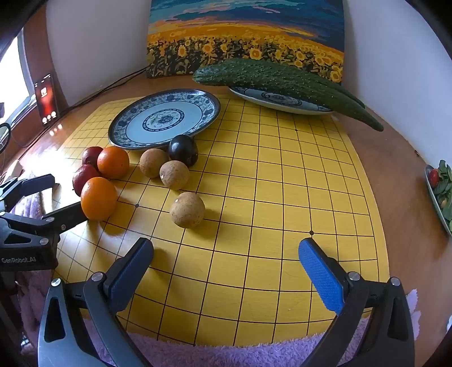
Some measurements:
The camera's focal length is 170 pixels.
Q: If I'm looking through this camera, how far away is the tan round fruit located at (187, 211)? A rough figure will do.
A: 0.11 m
Q: Please tell me whether the red apple located at (87, 171) or the blue patterned plate located at (151, 121) is farther from the camera.
A: the blue patterned plate
Q: Between the blue patterned plate located at (151, 121) and the red apple located at (87, 171), what's the distance? A rough figure will do.
A: 0.11 m
